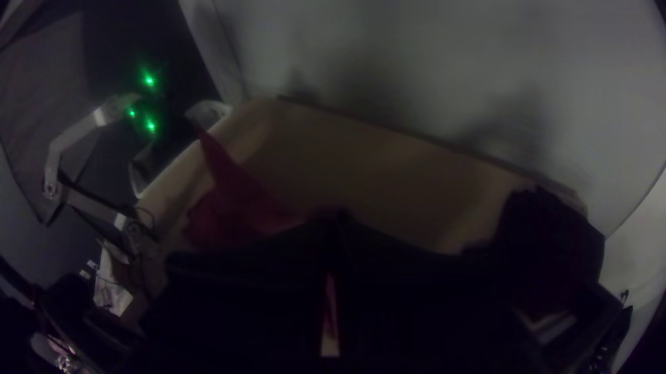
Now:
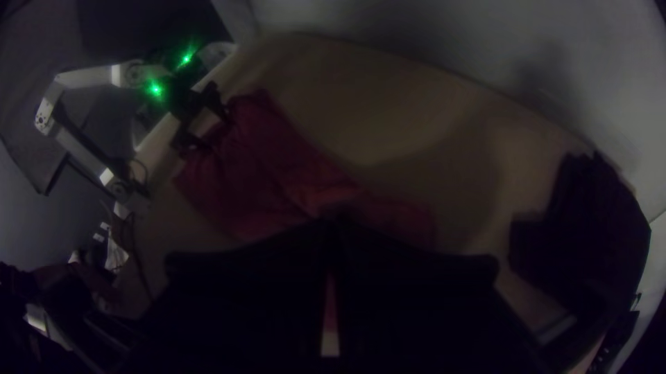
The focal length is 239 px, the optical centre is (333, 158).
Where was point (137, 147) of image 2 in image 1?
[138, 195]
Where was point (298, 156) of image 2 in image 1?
[294, 211]
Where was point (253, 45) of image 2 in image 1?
[244, 108]
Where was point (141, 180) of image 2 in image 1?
[149, 226]
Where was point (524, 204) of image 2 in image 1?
[472, 235]
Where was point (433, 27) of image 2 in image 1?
[399, 96]
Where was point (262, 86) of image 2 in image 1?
[257, 150]
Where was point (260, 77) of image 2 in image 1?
[254, 141]
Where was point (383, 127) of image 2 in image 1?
[358, 186]
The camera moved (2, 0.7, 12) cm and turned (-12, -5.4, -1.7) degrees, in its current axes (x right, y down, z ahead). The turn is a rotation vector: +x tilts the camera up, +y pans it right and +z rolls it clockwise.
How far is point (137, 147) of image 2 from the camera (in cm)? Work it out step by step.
In image 1: (138, 195)
Lens distortion: too large to triangulate
Depth by eye ≈ 63.0 cm
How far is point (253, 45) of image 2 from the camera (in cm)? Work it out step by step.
In image 1: (244, 108)
Lens distortion: too large to triangulate
Depth by eye ≈ 75.7 cm
